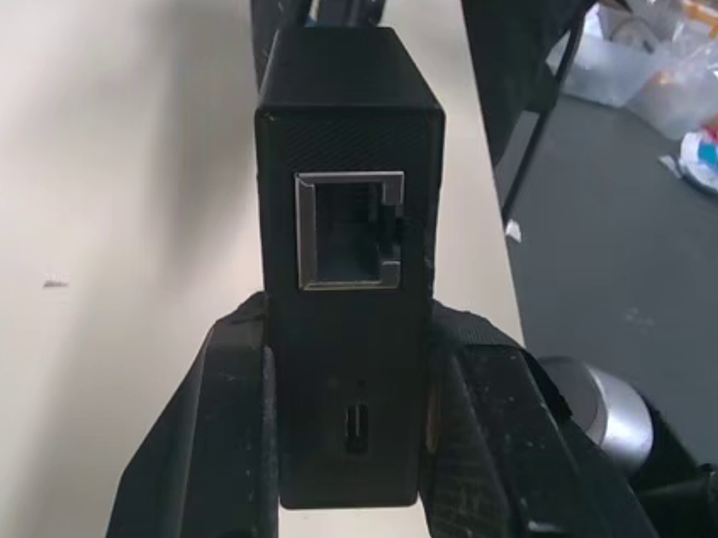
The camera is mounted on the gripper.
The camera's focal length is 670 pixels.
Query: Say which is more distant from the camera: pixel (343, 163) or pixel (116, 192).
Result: Pixel (116, 192).
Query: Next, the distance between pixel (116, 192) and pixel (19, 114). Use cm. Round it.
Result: 5 cm.
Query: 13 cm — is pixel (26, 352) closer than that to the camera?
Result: No.
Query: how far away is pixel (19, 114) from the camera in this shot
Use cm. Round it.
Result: 24 cm.
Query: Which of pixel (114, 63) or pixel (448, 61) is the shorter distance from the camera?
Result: Pixel (114, 63).
